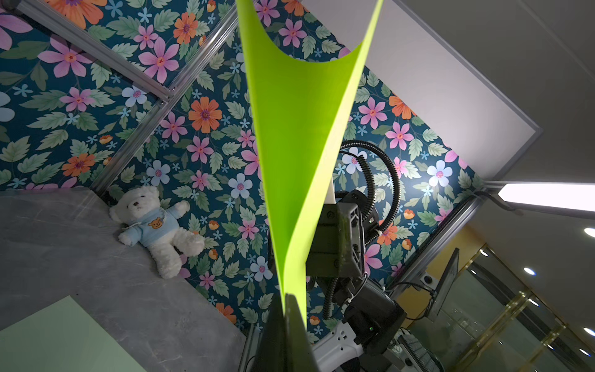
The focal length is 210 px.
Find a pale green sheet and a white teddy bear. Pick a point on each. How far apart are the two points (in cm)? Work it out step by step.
Pale green sheet: at (56, 341), depth: about 37.4 cm
White teddy bear: at (153, 228), depth: about 67.9 cm
Gap in the image plane: about 13.9 cm
Depth gap = 67.9 - 37.4 = 30.5 cm
Distance = sqrt(gap in the image plane^2 + depth gap^2) = sqrt(13.9^2 + 30.5^2) = 33.5 cm
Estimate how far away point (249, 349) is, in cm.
69.3
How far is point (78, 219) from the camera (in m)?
0.591
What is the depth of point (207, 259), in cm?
78.9
